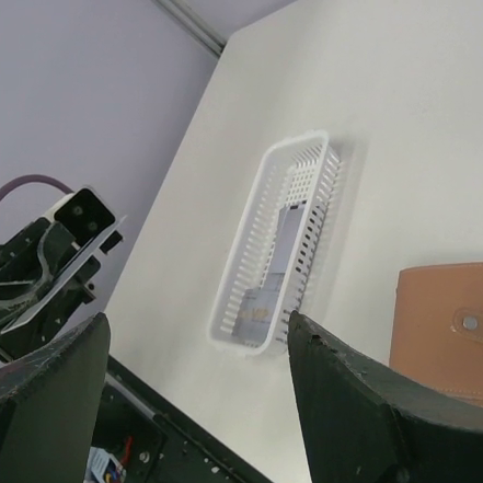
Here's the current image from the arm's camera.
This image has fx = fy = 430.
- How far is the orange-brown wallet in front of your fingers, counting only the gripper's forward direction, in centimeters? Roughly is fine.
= 9
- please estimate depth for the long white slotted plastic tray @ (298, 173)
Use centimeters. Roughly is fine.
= 56
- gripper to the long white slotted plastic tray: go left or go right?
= right
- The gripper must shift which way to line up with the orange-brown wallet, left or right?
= right
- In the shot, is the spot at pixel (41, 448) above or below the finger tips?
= below
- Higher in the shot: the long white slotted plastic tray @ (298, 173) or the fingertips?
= the long white slotted plastic tray @ (298, 173)
